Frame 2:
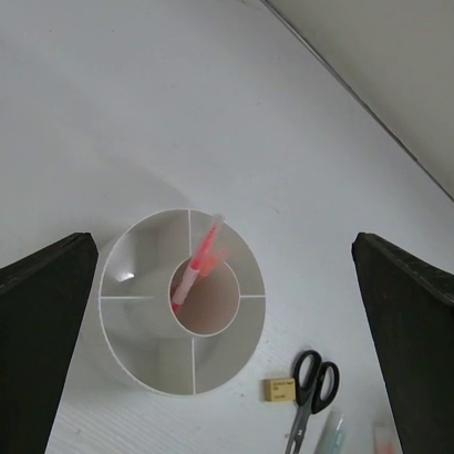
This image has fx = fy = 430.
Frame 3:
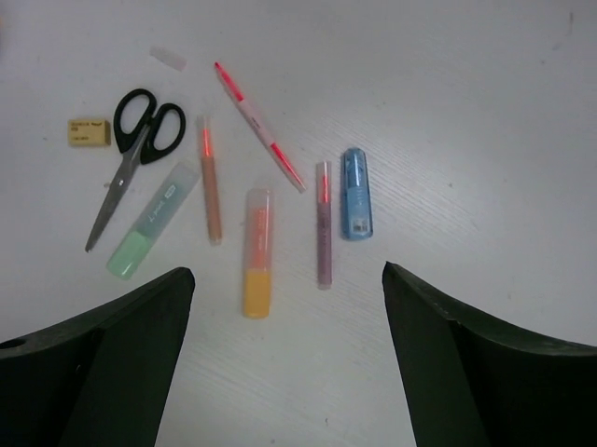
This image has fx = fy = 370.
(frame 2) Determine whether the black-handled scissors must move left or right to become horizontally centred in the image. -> left
